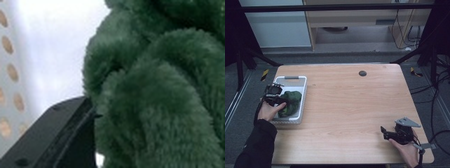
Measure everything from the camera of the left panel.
At what distance from the camera does the towel located at (222, 132) appear? A rough figure will do. Spell it out.
=> eight centimetres
At what distance from the camera does the spot at (62, 69) appear? A rough figure will do. Spell it out.
=> nineteen centimetres
At what distance from the camera does the spot at (176, 122) appear? A rough figure will do. Spell it out.
=> eight centimetres
